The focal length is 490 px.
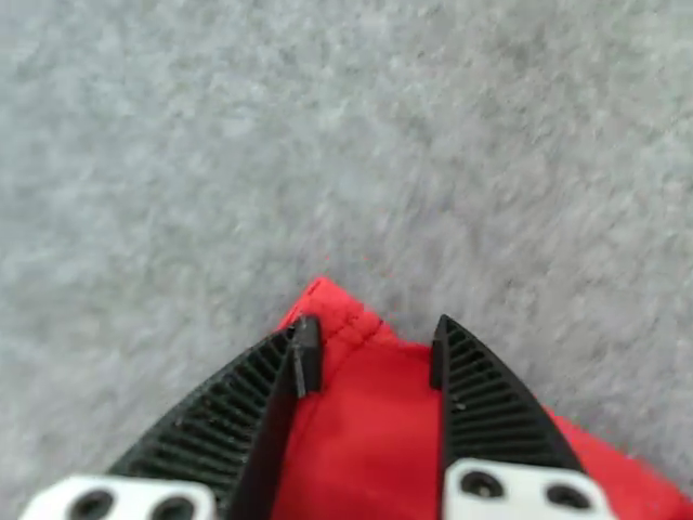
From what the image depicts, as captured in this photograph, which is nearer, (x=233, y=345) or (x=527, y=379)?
(x=233, y=345)

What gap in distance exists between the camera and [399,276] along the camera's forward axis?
0.125 meters

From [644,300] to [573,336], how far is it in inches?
1.02

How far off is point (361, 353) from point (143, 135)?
7.1cm

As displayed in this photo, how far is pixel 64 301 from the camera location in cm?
10.7

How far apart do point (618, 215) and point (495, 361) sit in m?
0.068

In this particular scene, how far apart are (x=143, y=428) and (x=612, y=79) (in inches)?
5.91

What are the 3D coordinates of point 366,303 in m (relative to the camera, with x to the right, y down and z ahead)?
(0.008, 0.012, 0.123)

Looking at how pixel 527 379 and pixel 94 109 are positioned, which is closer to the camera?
pixel 94 109

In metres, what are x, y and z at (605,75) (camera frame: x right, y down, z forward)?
(0.073, -0.049, 0.134)

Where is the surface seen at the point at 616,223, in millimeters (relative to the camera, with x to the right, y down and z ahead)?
(80, -9, 140)

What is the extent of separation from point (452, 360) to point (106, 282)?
77 millimetres

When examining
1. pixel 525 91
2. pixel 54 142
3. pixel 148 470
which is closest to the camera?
pixel 148 470

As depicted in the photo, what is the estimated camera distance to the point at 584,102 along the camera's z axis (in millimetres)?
133

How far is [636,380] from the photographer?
5.83 inches

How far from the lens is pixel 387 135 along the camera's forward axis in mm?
120

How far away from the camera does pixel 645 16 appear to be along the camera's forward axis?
13.6cm

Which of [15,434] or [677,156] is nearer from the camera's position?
[15,434]

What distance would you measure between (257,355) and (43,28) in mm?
80

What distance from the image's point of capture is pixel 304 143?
0.115 m

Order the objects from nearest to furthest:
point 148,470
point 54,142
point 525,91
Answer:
1. point 148,470
2. point 54,142
3. point 525,91

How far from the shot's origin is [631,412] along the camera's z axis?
149 mm

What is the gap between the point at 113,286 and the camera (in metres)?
0.109
